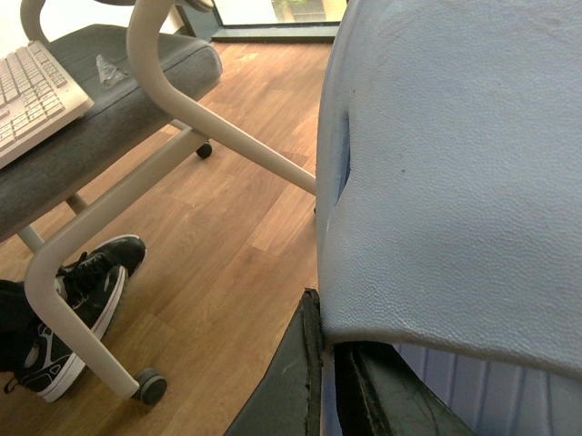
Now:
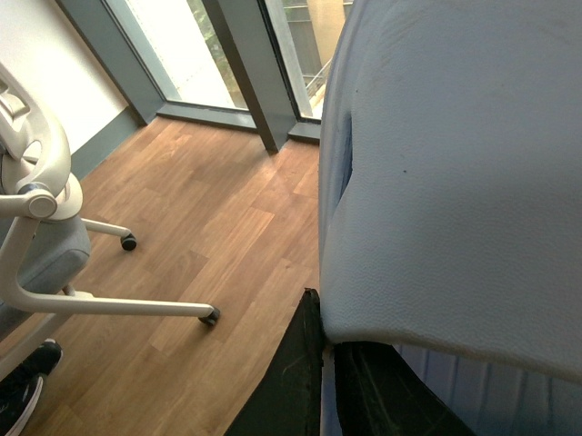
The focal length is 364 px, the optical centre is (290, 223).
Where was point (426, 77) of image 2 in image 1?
moved
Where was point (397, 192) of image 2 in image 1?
moved
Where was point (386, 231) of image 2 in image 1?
moved
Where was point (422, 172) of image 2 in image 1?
moved
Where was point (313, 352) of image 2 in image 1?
on the gripper
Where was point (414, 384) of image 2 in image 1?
on the gripper
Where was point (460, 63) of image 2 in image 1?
moved
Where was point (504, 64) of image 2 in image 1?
moved
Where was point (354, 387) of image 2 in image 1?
on the gripper
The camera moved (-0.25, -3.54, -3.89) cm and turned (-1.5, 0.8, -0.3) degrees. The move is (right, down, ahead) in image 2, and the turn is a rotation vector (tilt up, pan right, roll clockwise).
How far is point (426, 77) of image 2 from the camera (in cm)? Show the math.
Same point in image 1: it moved, so can't triangulate
Depth by eye ≈ 7.8 cm
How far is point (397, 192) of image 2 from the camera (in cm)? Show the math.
Same point in image 1: it moved, so can't triangulate
Depth by eye ≈ 7.2 cm
